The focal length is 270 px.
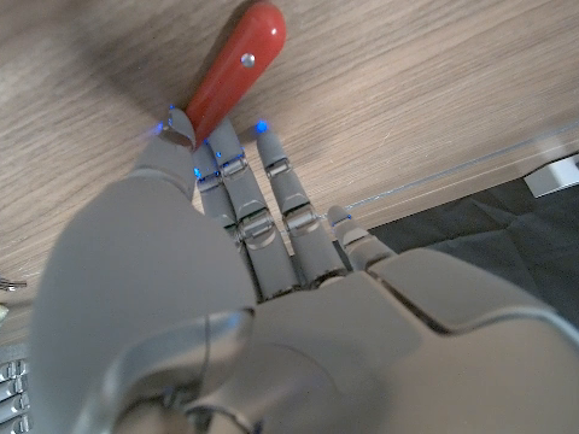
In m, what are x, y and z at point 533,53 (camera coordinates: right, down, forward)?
(0.145, -0.091, 0.191)

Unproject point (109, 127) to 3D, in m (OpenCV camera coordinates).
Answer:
(-0.088, -0.041, 0.120)

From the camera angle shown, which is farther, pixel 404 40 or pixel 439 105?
pixel 439 105

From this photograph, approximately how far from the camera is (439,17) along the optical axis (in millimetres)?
138

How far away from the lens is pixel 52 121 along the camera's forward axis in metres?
0.107

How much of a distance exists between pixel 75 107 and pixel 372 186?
279 mm

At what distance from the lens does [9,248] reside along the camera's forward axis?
0.600 feet

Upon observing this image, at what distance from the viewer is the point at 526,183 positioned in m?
0.579

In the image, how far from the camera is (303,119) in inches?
6.61

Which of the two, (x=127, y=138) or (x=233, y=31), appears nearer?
(x=233, y=31)

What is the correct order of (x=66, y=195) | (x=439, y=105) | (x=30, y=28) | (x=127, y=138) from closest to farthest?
1. (x=30, y=28)
2. (x=127, y=138)
3. (x=66, y=195)
4. (x=439, y=105)

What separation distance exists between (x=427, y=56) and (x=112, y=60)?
15.5cm

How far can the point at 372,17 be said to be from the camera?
0.404ft

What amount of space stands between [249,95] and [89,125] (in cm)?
7.8

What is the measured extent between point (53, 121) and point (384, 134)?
0.209 meters

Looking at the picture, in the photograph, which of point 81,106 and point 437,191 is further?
point 437,191

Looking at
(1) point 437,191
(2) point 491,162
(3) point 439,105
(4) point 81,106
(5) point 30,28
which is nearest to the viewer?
(5) point 30,28

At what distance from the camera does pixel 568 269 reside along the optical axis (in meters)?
0.583

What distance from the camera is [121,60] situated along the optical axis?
9.7cm

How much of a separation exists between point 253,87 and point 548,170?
1.908 ft

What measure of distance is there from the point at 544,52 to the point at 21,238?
37.5 cm

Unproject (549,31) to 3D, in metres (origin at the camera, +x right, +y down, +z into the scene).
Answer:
(0.142, -0.095, 0.177)

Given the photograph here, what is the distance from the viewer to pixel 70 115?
108 millimetres
